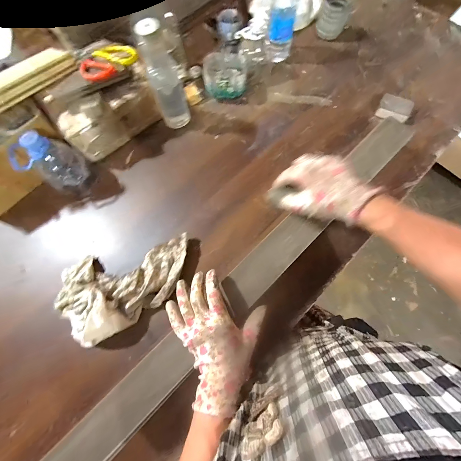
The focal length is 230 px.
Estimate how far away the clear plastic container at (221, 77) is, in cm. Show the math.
Endpoints: (224, 49), (224, 100)
True span ≈ 12.9 cm
Span in the image = 100 - 49 = 51 px
Depth = focal length * true span / span in the image = 230 * 12.9 / 51 = 58.2 cm
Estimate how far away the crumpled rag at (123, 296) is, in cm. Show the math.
Endpoints: (54, 308), (187, 234)
True span ≈ 28.9 cm
Span in the image = sqrt((187 - 54)^2 + (308 - 234)^2) = 152 px
Depth = focal length * true span / span in the image = 230 * 28.9 / 152 = 43.7 cm
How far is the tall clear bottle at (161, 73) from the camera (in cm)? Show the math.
Endpoints: (144, 18), (180, 128)
True span ≈ 24.4 cm
Span in the image = sqrt((180 - 144)^2 + (128 - 18)^2) = 116 px
Depth = focal length * true span / span in the image = 230 * 24.4 / 116 = 48.4 cm
